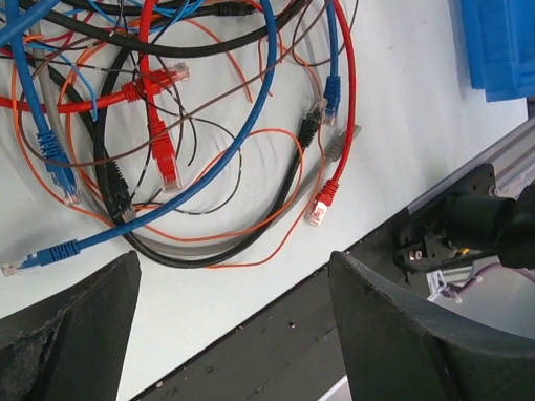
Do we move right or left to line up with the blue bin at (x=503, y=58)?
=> Hmm, right.
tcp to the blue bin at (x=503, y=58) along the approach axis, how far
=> 32.4 cm or so.
